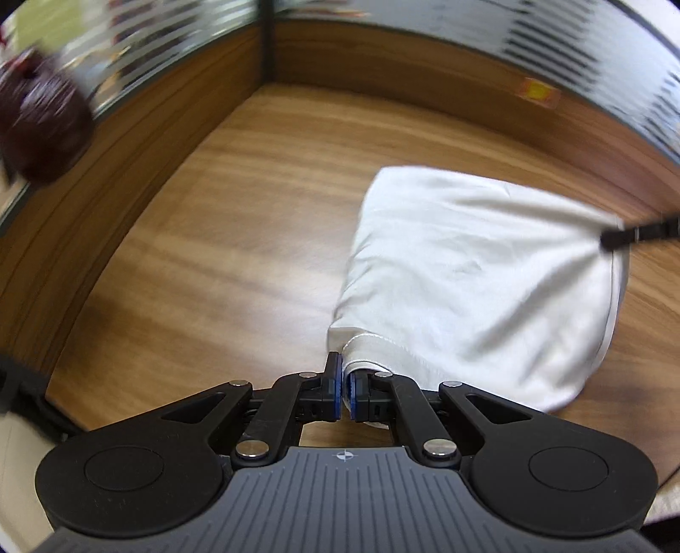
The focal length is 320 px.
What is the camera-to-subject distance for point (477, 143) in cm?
44.6

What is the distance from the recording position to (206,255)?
28.3 centimetres

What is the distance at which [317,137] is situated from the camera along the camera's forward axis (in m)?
0.409

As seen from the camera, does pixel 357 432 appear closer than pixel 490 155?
Yes

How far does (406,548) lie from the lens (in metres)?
0.035

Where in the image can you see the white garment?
(476, 272)

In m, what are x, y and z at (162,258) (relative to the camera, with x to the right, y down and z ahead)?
(-0.180, -0.020, 0.276)

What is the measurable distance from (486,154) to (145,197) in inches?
18.80

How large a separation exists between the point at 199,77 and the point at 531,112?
540mm

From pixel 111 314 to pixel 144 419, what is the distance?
0.796ft

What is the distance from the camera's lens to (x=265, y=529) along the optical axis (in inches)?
1.50

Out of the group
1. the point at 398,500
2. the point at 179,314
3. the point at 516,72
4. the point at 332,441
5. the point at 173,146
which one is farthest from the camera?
the point at 516,72

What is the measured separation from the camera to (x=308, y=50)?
45.2cm

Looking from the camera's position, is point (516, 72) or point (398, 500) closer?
point (398, 500)

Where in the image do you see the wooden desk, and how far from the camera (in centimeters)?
(238,221), 30.9 centimeters

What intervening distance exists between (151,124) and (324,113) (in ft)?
0.882

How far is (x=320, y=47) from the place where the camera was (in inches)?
17.46

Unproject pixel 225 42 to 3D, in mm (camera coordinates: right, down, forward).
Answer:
(-170, -336, 336)

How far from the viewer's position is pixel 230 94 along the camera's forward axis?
0.408 meters
